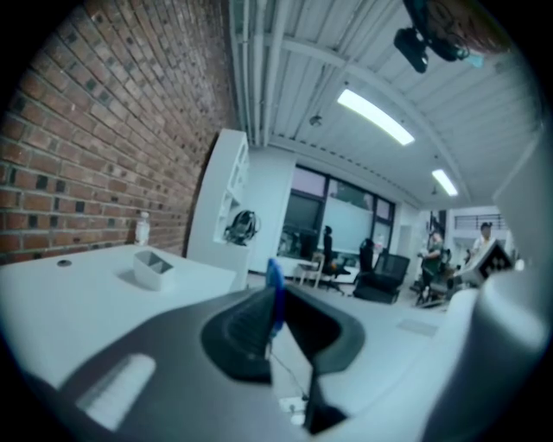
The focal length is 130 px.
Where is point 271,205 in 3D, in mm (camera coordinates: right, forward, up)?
(-110, 2562, 321)

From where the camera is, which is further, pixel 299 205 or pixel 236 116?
pixel 299 205

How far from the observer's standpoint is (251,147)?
2.514 metres

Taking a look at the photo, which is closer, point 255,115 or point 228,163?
point 228,163

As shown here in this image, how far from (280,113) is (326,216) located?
2.423 metres

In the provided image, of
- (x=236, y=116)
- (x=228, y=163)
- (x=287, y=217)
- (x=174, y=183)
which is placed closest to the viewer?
(x=174, y=183)

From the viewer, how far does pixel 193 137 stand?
2.738 ft

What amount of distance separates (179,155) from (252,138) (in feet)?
6.134

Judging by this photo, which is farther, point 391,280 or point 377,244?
point 377,244

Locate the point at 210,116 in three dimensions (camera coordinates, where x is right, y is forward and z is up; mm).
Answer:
(-624, 936, 993)

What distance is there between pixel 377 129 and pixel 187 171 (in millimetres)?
2824

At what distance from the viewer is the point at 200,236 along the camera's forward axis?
1120 mm

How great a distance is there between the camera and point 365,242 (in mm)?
2015

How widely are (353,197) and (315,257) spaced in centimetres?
207.3

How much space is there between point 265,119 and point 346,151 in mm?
1930

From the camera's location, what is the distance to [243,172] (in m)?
1.806

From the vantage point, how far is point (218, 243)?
114.2 centimetres

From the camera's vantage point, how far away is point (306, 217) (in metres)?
2.972

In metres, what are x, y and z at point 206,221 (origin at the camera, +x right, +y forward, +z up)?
(-0.668, 1.133, 0.005)

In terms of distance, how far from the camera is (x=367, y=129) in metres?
1.706

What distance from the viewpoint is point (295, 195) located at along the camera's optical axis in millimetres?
2922

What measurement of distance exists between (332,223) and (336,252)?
76.3 centimetres

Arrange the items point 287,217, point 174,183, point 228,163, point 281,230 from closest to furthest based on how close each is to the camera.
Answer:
point 174,183 → point 228,163 → point 281,230 → point 287,217
